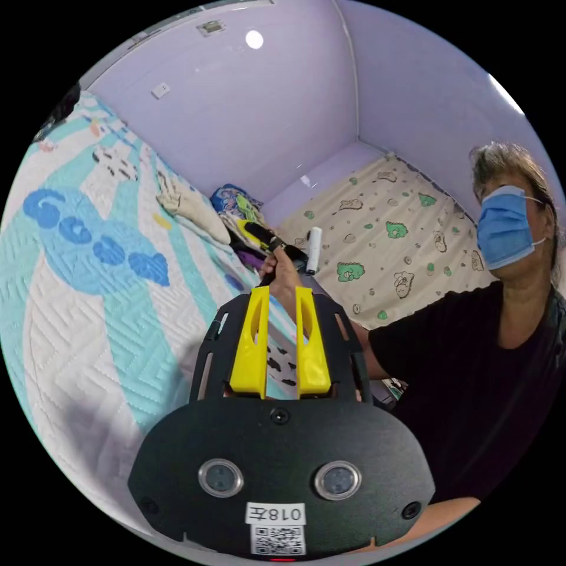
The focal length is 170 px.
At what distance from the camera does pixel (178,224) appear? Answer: Depth: 1.6 ft.
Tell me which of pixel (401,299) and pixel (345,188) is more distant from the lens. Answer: I think pixel (345,188).
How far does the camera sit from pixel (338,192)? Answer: Maybe 6.3 ft.
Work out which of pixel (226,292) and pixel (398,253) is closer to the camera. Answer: Pixel (226,292).
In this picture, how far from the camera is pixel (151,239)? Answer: 0.9 ft or so.
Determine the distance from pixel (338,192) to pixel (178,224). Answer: Approximately 6.9 ft.
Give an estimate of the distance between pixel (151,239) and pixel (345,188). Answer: Roughly 7.6 ft.
